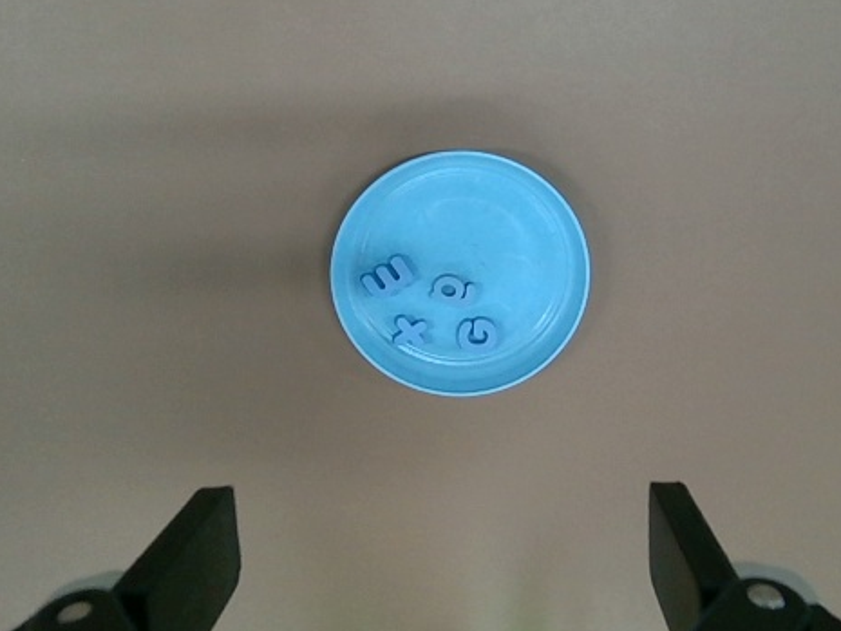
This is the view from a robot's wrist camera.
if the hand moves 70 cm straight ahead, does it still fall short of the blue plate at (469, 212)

no

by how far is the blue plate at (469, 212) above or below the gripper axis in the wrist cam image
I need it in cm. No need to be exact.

up 4 cm

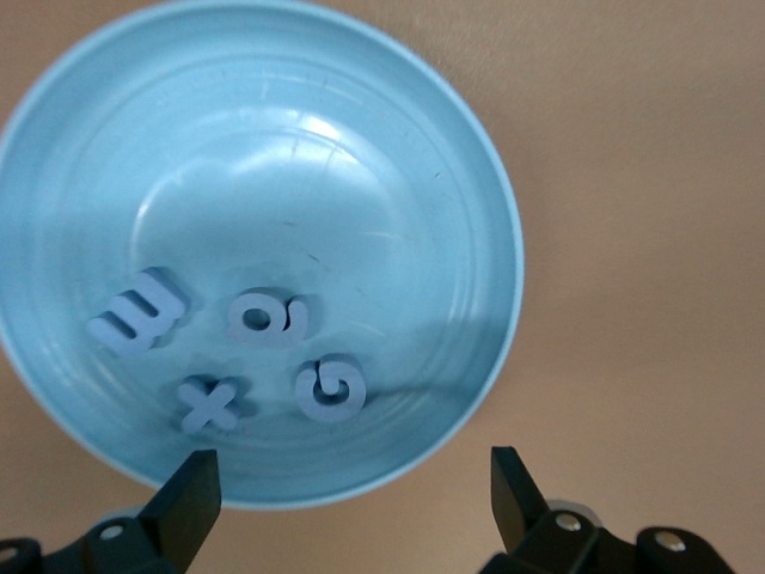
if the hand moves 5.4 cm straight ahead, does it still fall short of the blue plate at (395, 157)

no

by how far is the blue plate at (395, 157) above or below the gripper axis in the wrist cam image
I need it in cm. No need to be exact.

up 11 cm

